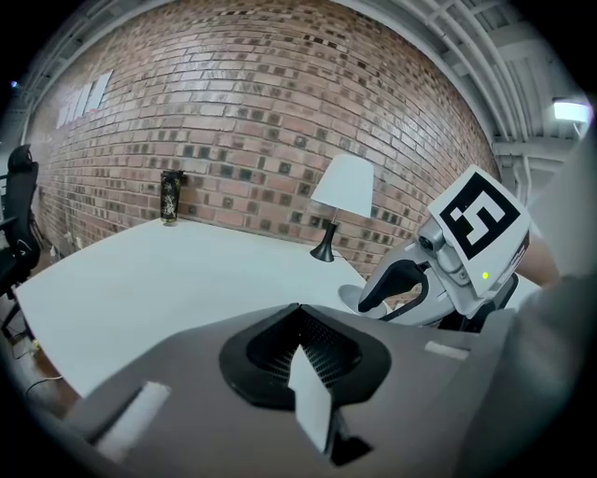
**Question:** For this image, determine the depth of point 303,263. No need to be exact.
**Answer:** 45 cm.

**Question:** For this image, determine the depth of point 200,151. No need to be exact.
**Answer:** 45 cm.

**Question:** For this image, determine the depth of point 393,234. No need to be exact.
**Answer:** 70 cm.

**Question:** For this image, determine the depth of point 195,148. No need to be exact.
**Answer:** 44 cm.

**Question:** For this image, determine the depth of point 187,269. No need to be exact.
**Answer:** 26 cm.

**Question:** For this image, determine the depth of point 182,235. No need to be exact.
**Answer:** 39 cm.

